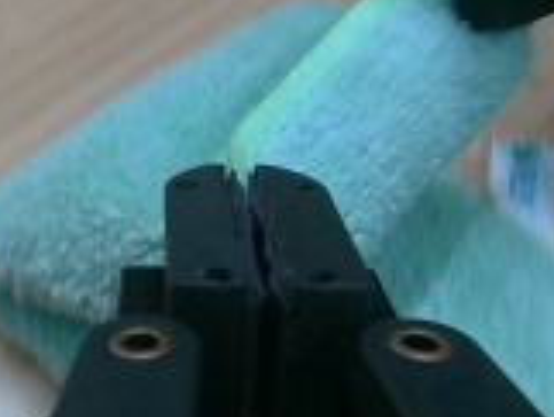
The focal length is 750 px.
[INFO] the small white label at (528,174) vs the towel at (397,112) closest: the towel
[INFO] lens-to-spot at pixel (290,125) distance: 14.4 cm
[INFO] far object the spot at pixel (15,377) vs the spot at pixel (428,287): the spot at pixel (428,287)
